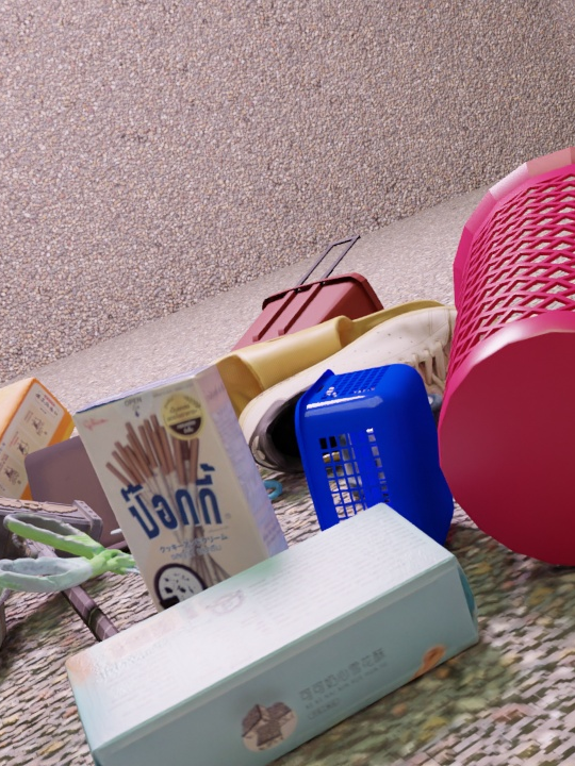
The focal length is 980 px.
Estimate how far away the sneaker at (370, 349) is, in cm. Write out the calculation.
Edge pixels: (239, 426), (454, 328)
Actual size across the line of sight ~ 18.9 cm
Apparent size = sqrt((454 - 239)**2 + (426 - 328)**2) = 236 px
Depth = focal length * actual size / apparent size = 980 * 18.9 / 236 = 78.5 cm
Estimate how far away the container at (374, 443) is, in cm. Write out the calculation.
Edge pixels: (412, 367), (413, 524)
Actual size across the line of sight ~ 8.9 cm
Apparent size = sqrt((413 - 412)**2 + (524 - 367)**2) = 157 px
Depth = focal length * actual size / apparent size = 980 * 8.9 / 157 = 55.6 cm
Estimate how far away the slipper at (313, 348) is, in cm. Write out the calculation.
Edge pixels: (234, 410), (437, 302)
Actual size across the line of sight ~ 20.6 cm
Apparent size = sqrt((437 - 234)**2 + (410 - 302)**2) = 230 px
Depth = focal length * actual size / apparent size = 980 * 20.6 / 230 = 87.8 cm
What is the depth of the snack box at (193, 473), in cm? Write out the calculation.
Edge pixels: (144, 386), (223, 581)
Actual size across the line of sight ~ 11.3 cm
Apparent size = sqrt((223 - 144)**2 + (581 - 386)**2) = 210 px
Depth = focal length * actual size / apparent size = 980 * 11.3 / 210 = 52.7 cm
